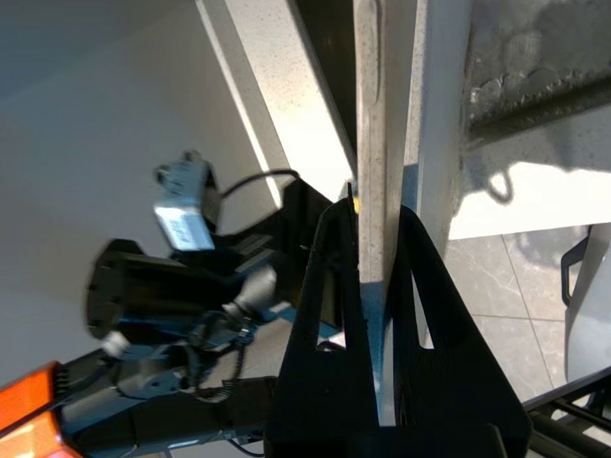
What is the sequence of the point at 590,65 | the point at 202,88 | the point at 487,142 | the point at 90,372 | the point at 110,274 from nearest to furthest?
the point at 110,274 → the point at 90,372 → the point at 487,142 → the point at 590,65 → the point at 202,88

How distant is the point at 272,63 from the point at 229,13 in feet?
0.41

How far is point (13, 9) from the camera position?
59.6 centimetres

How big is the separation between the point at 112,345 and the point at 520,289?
4.853 feet

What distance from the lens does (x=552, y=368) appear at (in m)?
1.48

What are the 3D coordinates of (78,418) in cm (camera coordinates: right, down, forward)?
(-19.9, 16.6, 39.4)

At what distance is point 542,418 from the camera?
0.61m

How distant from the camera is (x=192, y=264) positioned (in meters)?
0.31

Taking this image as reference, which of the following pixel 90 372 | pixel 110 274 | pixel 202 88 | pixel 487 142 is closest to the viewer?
pixel 110 274

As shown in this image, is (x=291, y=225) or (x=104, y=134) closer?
(x=291, y=225)

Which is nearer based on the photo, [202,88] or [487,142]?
[487,142]

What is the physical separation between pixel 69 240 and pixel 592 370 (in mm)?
1223

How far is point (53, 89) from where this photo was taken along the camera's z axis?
2.009ft

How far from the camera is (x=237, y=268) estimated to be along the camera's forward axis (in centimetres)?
31.4

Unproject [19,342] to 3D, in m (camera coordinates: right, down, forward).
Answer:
(-0.373, 0.148, 0.589)

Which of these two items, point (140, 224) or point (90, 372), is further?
point (140, 224)

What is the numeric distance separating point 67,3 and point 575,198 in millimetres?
691

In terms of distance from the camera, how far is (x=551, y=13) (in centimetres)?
55.2

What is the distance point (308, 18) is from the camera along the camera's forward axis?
24.76 inches

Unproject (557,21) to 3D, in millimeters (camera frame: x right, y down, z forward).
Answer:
(324, -267, 548)

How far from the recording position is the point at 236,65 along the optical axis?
0.74m

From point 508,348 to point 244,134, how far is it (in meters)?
1.36

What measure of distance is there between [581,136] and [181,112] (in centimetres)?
55.6
